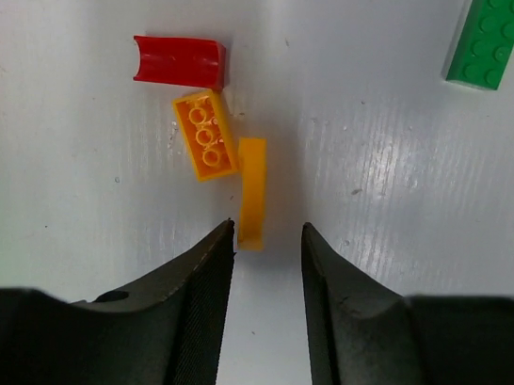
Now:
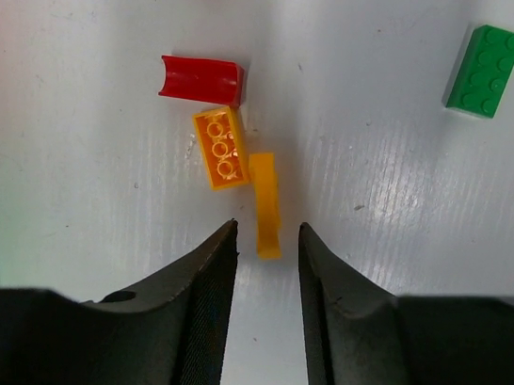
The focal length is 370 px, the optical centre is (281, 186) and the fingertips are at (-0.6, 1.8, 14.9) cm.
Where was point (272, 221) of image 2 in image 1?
[264, 211]
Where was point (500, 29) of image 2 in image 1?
out of view
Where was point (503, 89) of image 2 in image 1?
[507, 58]
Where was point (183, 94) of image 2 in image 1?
[160, 78]
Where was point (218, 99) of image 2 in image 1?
[200, 82]
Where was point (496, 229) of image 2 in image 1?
[501, 207]
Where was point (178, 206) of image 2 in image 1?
[164, 200]
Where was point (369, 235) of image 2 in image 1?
[368, 221]
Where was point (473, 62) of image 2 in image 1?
[476, 29]
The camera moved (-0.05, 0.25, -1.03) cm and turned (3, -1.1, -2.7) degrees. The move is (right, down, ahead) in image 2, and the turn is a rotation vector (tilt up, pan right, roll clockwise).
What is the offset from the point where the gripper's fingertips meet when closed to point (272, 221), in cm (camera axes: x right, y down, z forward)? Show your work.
Match in image 1: (264, 211)
Lens distortion: small
Without the rotation = (264, 211) rotated by (-3, 1.1, 2.7) degrees = (269, 230)
Parallax in y = 230 - 221 = 9 px, too small to triangulate
Depth ≈ 14.9 cm
Right of the camera = (x - centre x) * depth / focal length = (272 - 281) * 14.9 / 370 = -0.4 cm
Down from the camera = (y - centre y) * depth / focal length = (221 - 186) * 14.9 / 370 = 1.4 cm
Offset = (right, down, depth) - fingertips = (-0.4, 1.4, 14.9) - (-0.6, 1.8, 14.9) = (0.2, -0.4, 0.0) cm
Is that point where the fingertips would close? yes
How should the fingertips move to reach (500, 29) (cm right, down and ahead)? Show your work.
Match in image 1: out of view, so can't triangulate
Depth ≈ 13.5 cm
Right of the camera = (x - centre x) * depth / focal length = (500 - 281) * 13.5 / 370 = 8.0 cm
Down from the camera = (y - centre y) * depth / focal length = (29 - 186) * 13.5 / 370 = -5.7 cm
Offset = (right, down, depth) - fingertips = (8.0, -5.7, 13.5) - (-0.6, 1.8, 14.9) = (8.6, -7.5, -1.4) cm
Is that point where the fingertips would close? no
